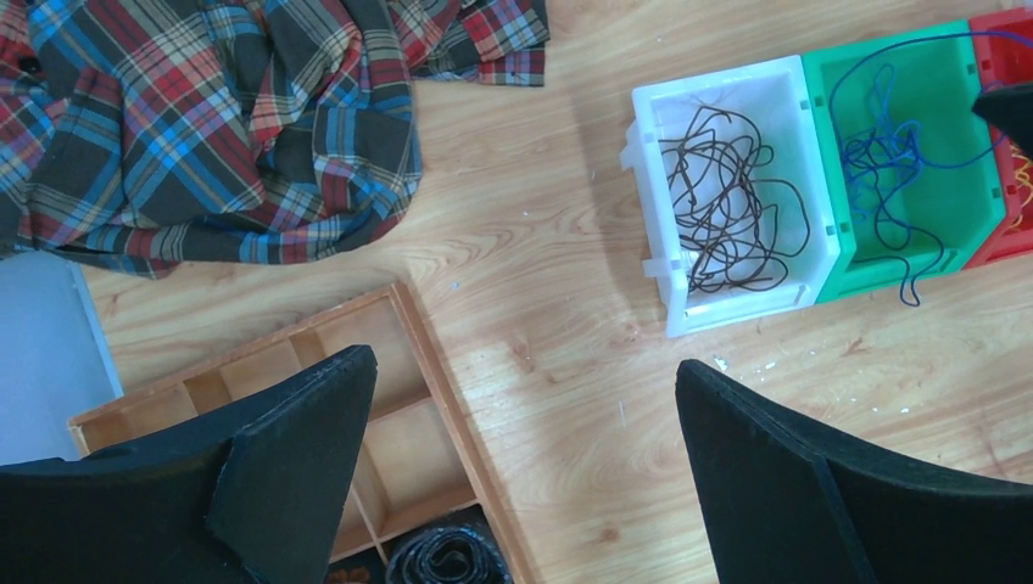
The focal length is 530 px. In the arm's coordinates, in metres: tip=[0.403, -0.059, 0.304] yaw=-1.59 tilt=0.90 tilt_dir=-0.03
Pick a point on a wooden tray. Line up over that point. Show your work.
Wooden tray: pixel (420, 475)
Going straight down, the gripper lands at: (519, 329)
Offset right in the picture ≈ -0.079 m
Offset up in the picture ≈ -0.122 m
Picture right, in the arm's axes = (cos(yaw), sin(yaw)) = (cos(-1.59), sin(-1.59)) = (-0.019, -1.000)
Picture up, in the arm's axes = (-sin(yaw), cos(yaw)) = (1.000, -0.019)
Move = offset right × picture right + offset up × picture up = -0.079 × (-0.019, -1.000) + (-0.122) × (1.000, -0.019) = (-0.120, 0.081) m
Goal = tip + move = (0.403, -0.059) + (-0.120, 0.081) = (0.283, 0.022) m
Length of the move = √((-0.120)² + 0.081²) = 0.145 m
Lined up to begin with (within 0.02 m)? 0.145 ≥ 0.02, so no
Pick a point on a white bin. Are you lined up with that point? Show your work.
White bin: pixel (758, 90)
Going straight down, the gripper lands at: (519, 329)
Offset right in the picture ≈ 0.170 m
Offset up in the picture ≈ 0.179 m
Picture right, in the arm's axes = (cos(yaw), sin(yaw)) = (cos(-1.59), sin(-1.59)) = (-0.019, -1.000)
Picture up, in the arm's axes = (-sin(yaw), cos(yaw)) = (1.000, -0.019)
Move = offset right × picture right + offset up × picture up = 0.170 × (-0.019, -1.000) + 0.179 × (1.000, -0.019) = (0.176, -0.173) m
Goal = tip + move = (0.403, -0.059) + (0.176, -0.173) = (0.579, -0.232) m
Length of the move = √(0.176² + (-0.173)²) = 0.247 m
Lined up (within 0.02 m)? 0.247 ≥ 0.02, so no
